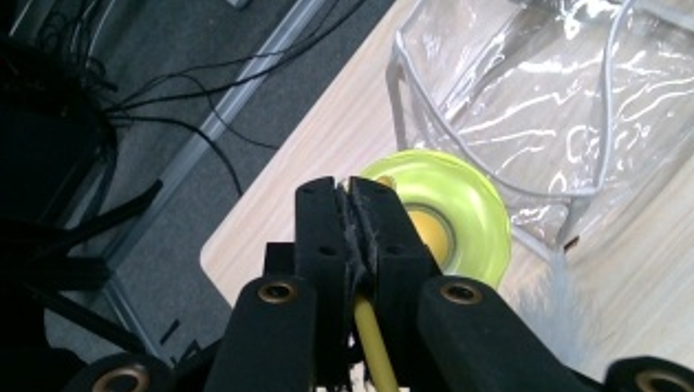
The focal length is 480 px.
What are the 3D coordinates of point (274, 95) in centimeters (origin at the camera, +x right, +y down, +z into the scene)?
(-22.2, -30.3, 142.9)

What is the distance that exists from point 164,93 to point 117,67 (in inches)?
11.53

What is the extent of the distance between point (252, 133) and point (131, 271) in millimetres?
643

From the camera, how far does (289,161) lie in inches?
24.14

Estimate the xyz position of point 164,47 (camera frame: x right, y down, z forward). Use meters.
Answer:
(-0.655, -0.533, 1.650)

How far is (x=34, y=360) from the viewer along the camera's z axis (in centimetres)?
132.1

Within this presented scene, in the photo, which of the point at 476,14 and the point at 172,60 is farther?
the point at 172,60

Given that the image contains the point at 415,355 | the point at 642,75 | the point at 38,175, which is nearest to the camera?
the point at 415,355

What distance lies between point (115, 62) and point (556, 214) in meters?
1.750

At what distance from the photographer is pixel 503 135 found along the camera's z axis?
516mm

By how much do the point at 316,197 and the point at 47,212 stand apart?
1.830 metres

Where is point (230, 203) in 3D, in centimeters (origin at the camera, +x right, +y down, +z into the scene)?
(-35.9, 2.3, 143.7)

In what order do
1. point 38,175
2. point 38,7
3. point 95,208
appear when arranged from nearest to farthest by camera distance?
point 38,175 < point 95,208 < point 38,7

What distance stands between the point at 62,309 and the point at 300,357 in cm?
156.0

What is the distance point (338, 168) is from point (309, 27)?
37.68 inches

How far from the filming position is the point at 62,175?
160.0cm

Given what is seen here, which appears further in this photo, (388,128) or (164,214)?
(164,214)

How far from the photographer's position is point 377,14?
4.376 feet

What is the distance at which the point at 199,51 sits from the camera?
157.5 cm

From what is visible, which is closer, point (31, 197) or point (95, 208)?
point (31, 197)

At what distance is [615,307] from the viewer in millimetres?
457

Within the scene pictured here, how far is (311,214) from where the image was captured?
104 millimetres

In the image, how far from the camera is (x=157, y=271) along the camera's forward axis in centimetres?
151.2
